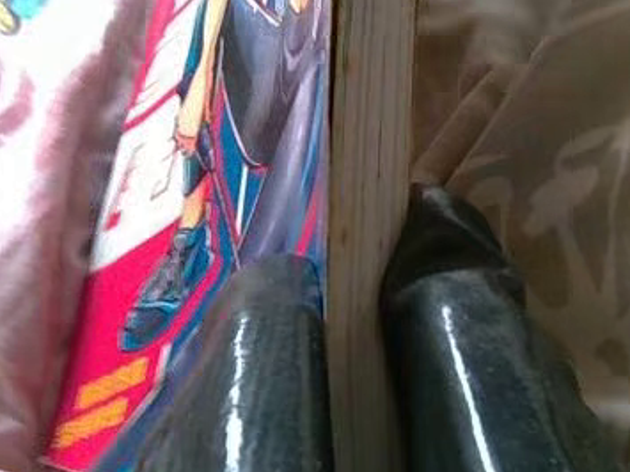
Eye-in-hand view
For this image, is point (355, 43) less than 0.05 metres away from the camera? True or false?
false

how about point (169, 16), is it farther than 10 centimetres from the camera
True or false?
true

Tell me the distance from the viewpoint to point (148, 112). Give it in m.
0.221

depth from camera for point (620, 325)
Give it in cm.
10.2

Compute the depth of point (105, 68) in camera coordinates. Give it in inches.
10.0

